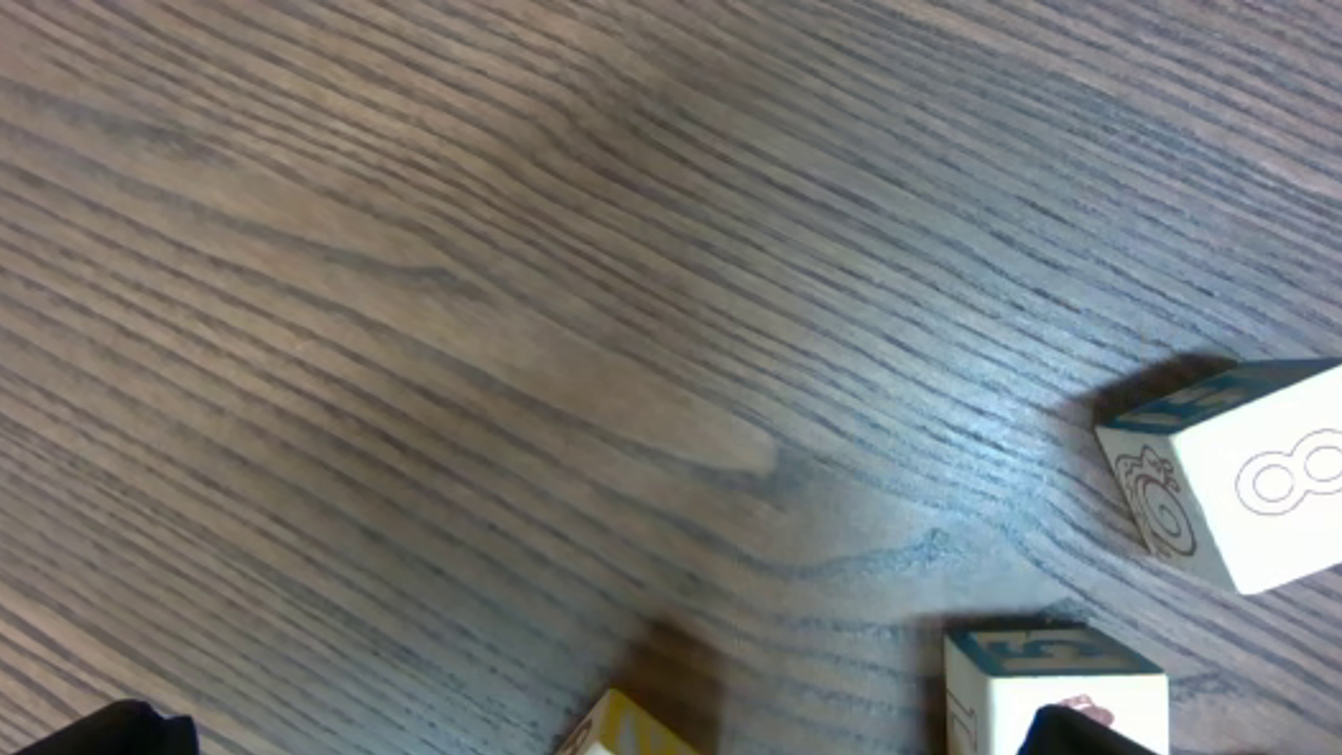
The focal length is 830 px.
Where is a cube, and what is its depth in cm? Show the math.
Position in the image: (1246, 460)
Opposite edges: (1218, 375), (1302, 575)
Size in the image = √((1302 − 1218)² + (575 − 375)²) = 217 px
Real size ≈ 3.9 cm
Distance = focal length × real size / size in the image = 830 × 3.9 / 217 = 14.9 cm
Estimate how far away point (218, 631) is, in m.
0.203
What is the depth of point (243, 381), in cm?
19.7
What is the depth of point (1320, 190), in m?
0.159
